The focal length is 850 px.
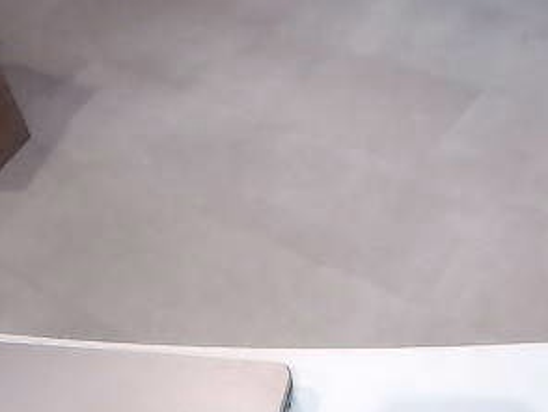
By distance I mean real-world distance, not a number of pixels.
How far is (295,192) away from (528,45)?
71.0 centimetres

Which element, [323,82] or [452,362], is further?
[323,82]

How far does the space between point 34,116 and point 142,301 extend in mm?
718

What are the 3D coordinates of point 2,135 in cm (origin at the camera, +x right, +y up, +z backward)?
(-57.7, 14.7, -193.0)

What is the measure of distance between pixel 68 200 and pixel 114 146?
0.610ft

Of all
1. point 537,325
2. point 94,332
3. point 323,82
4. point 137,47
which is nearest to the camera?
point 537,325

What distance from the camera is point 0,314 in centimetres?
158.6

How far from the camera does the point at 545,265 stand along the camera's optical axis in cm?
145.1

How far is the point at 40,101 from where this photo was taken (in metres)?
2.126

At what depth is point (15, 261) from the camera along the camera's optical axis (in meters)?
1.691

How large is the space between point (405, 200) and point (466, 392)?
3.910 ft

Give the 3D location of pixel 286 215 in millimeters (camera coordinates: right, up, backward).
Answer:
(24, -18, -1670)

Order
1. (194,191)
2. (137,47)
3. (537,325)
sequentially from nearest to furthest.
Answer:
(537,325)
(194,191)
(137,47)

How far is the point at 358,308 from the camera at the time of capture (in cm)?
144.8

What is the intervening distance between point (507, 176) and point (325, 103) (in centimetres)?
47.7

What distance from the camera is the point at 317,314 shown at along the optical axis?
4.777 feet

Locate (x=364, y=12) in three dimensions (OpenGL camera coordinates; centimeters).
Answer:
(23.4, 49.4, -222.4)

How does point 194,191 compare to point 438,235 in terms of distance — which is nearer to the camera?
point 438,235

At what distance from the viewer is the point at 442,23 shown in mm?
2119

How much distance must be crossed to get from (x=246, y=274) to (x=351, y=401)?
1084mm

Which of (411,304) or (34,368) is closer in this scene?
(34,368)

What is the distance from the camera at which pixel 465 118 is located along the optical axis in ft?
5.960

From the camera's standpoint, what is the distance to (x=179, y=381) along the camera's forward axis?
1.597 feet
